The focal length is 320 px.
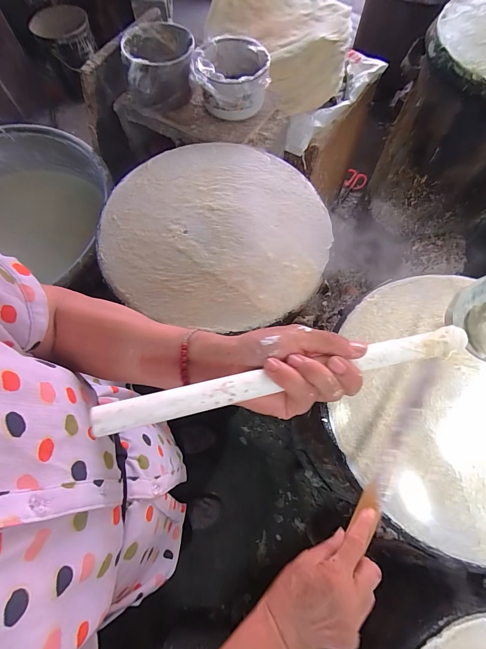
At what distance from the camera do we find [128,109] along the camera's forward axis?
0.733m

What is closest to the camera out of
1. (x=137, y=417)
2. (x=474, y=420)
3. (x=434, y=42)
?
(x=137, y=417)

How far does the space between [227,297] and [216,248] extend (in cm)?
8.4

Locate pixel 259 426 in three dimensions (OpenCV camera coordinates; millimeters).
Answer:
(51, 322, 1018)

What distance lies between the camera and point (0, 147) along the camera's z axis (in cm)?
86.8

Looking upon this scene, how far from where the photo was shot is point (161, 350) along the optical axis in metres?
0.283

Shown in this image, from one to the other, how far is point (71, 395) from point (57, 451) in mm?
48

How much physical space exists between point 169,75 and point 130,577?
32.08 inches

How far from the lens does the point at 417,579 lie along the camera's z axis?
503mm

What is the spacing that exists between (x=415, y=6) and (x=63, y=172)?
1525 mm

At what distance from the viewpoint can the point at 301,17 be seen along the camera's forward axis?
83.0cm

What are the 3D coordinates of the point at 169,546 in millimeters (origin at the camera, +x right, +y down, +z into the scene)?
(-106, 318, 463)

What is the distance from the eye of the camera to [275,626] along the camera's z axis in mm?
299

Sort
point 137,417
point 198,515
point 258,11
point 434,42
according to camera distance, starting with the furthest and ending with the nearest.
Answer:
point 198,515, point 258,11, point 434,42, point 137,417

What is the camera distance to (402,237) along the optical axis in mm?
1100

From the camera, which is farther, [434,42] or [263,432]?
[263,432]

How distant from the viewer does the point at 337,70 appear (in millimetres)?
818

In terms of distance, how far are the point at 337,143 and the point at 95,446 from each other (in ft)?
3.455

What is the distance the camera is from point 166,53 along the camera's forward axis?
69.7 cm

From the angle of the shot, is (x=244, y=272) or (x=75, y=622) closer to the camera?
(x=75, y=622)

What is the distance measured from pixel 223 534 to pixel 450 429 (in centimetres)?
95.5

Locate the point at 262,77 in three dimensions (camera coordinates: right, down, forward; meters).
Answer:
(0.038, -0.487, 0.637)

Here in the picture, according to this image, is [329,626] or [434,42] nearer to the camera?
[329,626]
